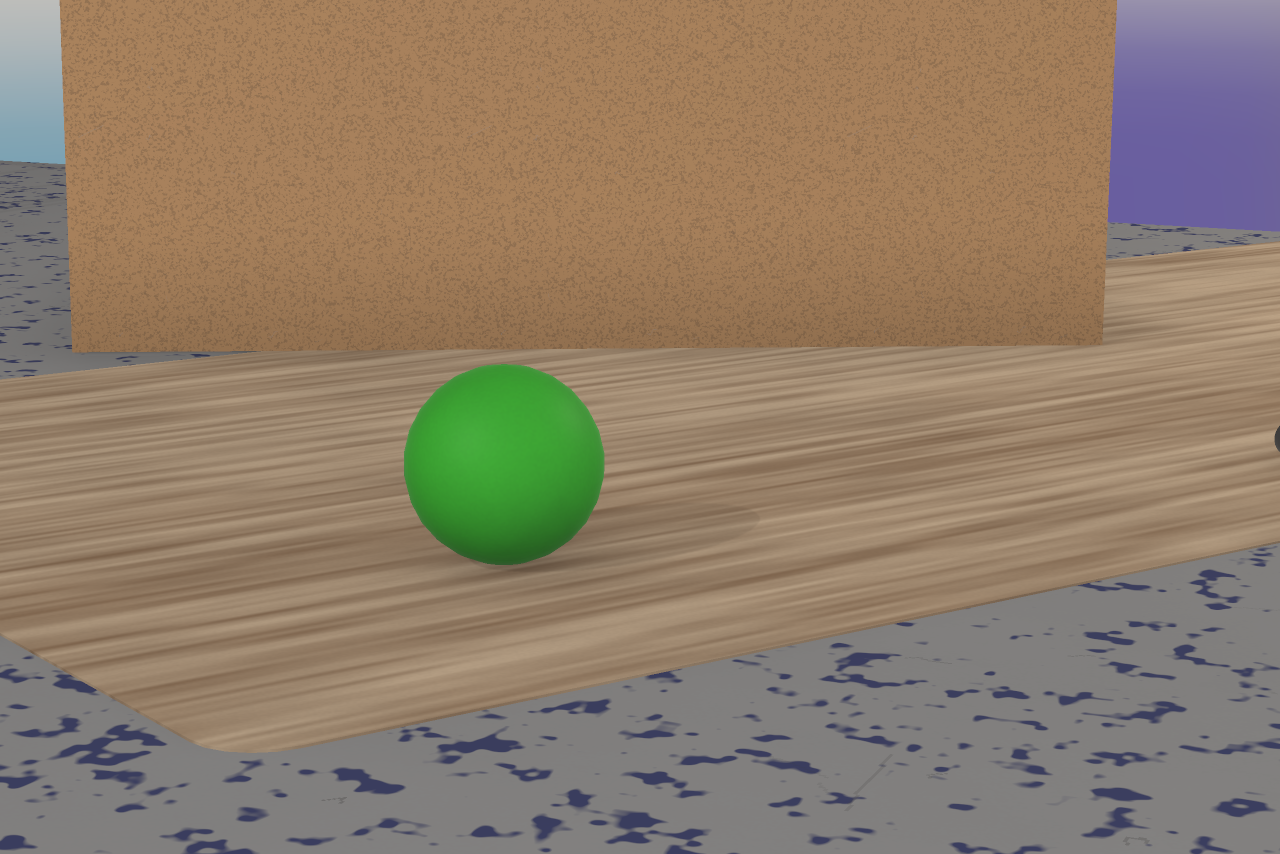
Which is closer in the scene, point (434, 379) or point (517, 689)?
point (517, 689)

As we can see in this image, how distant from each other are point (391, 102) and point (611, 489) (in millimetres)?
203

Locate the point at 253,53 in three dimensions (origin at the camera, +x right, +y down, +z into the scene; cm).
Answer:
(-10.9, -10.5, 73.8)

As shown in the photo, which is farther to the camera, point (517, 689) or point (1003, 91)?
point (1003, 91)

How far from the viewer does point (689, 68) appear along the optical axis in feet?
2.457

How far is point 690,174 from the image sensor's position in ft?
2.477

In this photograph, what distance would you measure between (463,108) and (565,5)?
0.041 m

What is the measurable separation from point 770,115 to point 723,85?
0.016m

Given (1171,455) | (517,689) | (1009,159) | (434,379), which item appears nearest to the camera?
(517,689)

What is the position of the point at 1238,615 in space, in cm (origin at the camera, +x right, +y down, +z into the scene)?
(11.1, 3.5, 48.6)

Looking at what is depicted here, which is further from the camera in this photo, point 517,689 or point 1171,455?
point 1171,455

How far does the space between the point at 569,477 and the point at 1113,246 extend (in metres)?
0.539

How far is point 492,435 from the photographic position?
1.629 feet

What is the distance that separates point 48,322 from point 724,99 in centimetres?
22.1

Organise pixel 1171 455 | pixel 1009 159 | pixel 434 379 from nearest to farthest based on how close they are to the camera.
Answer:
pixel 1171 455, pixel 434 379, pixel 1009 159

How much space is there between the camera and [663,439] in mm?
637

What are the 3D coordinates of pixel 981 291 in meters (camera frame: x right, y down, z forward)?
(0.100, -0.040, 0.769)

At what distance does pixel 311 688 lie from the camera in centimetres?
43.6

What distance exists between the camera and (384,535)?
21.25 inches

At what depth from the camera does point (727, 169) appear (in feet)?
2.479

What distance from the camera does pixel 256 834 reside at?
370 mm

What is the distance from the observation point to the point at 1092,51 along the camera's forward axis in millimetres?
758

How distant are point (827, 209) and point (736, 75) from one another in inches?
1.86
